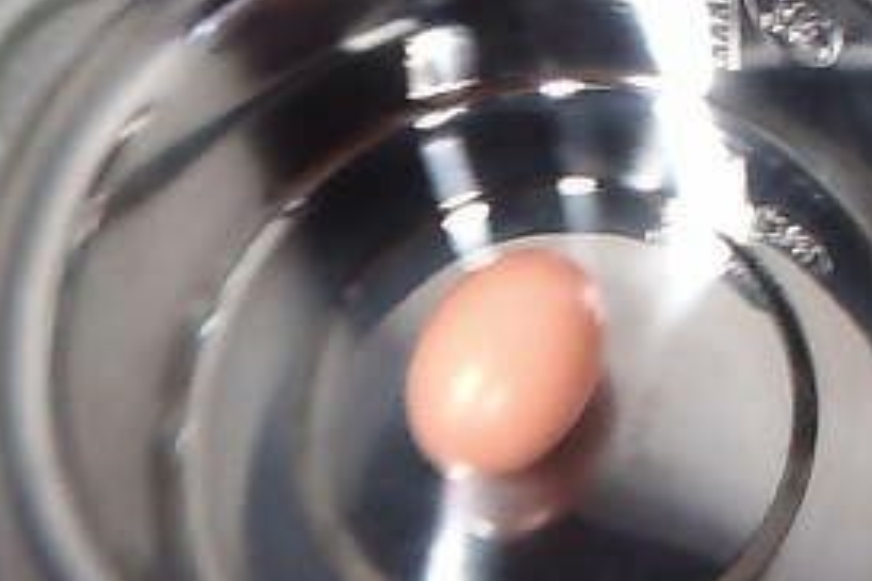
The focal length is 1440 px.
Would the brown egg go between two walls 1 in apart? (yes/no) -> No.
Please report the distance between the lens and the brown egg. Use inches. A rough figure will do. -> 13 in.
